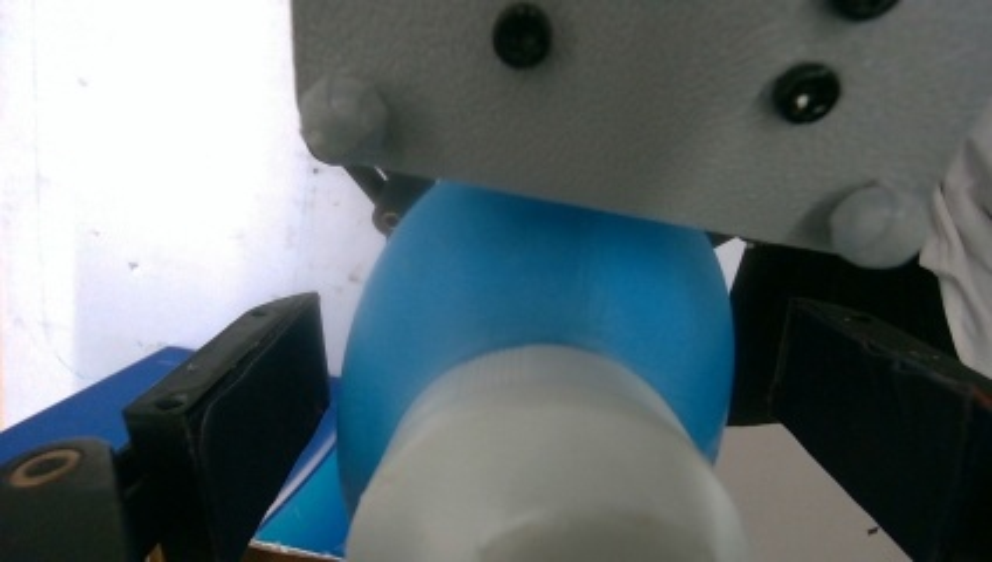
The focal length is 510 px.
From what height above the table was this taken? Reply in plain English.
It's 34.3 cm up.
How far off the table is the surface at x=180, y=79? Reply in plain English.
Its height is 0.0 cm.
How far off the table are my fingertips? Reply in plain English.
The tips are 23.5 cm up.
